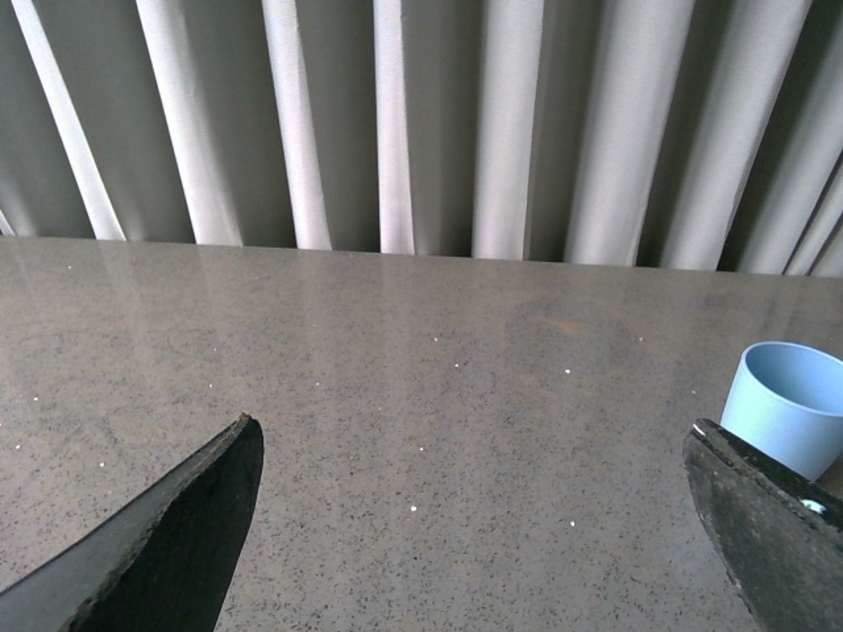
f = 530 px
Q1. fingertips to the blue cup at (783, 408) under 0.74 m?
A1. Yes.

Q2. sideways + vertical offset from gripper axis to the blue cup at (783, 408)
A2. Right: 0.221 m; down: 0.142 m.

